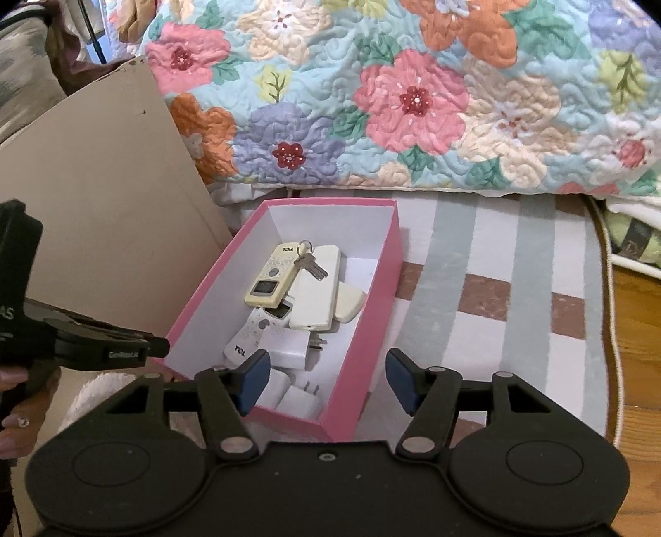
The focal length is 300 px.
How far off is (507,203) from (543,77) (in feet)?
0.753

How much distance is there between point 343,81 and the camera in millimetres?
338

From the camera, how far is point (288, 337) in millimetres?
362

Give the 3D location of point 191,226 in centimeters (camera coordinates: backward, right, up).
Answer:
(-40.1, -18.9, 8.4)

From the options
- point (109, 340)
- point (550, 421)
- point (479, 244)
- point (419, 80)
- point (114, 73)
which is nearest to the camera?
point (550, 421)

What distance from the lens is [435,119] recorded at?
1.143 feet

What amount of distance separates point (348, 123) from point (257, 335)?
1.027 feet

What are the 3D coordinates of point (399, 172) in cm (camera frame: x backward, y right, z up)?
(-40.8, 10.5, 16.1)

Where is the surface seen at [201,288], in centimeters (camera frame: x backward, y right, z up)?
(-35.2, -14.9, -0.3)

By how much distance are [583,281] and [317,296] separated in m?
0.387

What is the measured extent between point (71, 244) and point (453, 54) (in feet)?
1.567

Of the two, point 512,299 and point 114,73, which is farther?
point 512,299

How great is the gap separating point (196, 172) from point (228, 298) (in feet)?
0.606

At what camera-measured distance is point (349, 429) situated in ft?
0.944

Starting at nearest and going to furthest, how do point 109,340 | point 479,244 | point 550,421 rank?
point 550,421
point 109,340
point 479,244

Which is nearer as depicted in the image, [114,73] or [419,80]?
[114,73]

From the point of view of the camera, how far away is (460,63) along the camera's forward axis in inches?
10.46

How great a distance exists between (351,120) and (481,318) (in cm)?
31.4

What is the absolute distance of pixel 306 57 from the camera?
326 mm

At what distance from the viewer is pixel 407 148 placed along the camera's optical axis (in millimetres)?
388

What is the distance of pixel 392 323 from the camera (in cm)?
38.5

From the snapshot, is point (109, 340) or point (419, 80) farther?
point (419, 80)

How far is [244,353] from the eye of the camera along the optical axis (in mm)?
384
